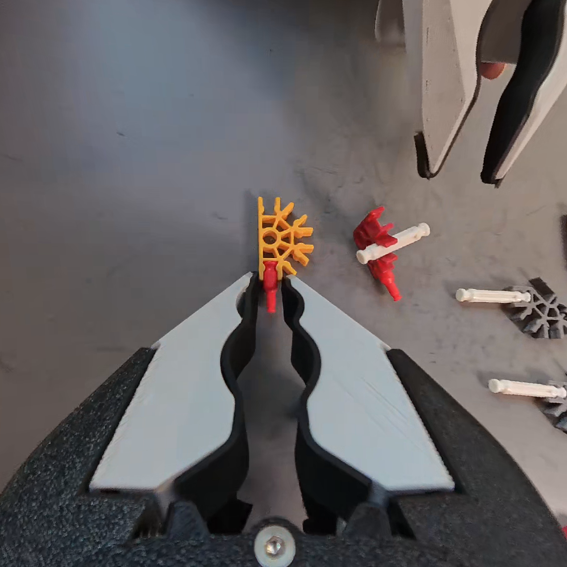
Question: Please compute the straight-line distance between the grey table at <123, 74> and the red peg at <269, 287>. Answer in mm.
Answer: 119 millimetres

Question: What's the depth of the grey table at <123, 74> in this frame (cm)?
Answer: 17.1 centimetres

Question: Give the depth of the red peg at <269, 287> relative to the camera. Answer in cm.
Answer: 15.0 centimetres

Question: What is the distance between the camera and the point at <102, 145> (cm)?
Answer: 16.1 centimetres

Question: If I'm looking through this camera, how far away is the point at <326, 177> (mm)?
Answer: 174 millimetres

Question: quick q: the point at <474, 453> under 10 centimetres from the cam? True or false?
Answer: true

